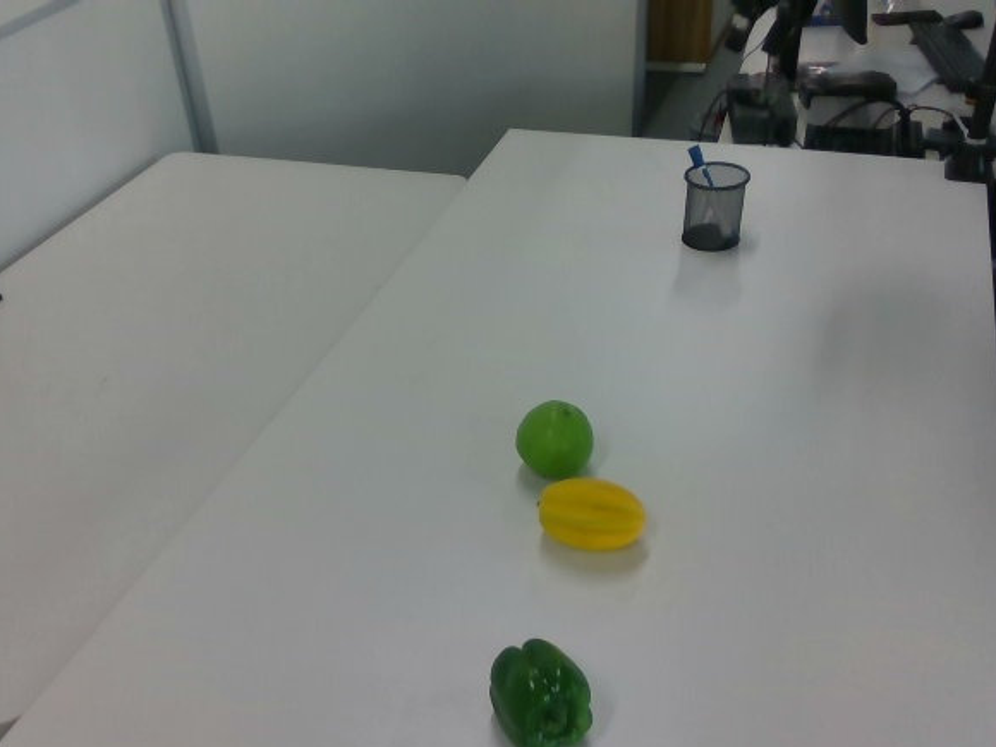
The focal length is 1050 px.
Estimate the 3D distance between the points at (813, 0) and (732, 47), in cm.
12.8
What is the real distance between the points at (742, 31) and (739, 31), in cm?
0.4
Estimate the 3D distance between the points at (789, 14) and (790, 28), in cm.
1.7
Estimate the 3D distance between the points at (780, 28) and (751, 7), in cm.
11.8
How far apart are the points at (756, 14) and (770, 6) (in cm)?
2.1
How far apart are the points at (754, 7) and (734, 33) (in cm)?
3.9
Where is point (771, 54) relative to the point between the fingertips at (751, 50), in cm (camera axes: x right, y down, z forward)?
3.3, -0.6, 2.9
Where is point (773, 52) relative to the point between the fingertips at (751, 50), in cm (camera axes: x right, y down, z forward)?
3.4, -0.7, 2.7
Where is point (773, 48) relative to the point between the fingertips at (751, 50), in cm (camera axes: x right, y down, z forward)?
3.4, -1.1, 2.6
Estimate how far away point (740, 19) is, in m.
1.151
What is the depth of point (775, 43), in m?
1.231
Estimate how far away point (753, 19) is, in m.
1.152
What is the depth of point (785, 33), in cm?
122.1
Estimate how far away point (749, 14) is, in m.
1.141
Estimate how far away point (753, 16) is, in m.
1.142
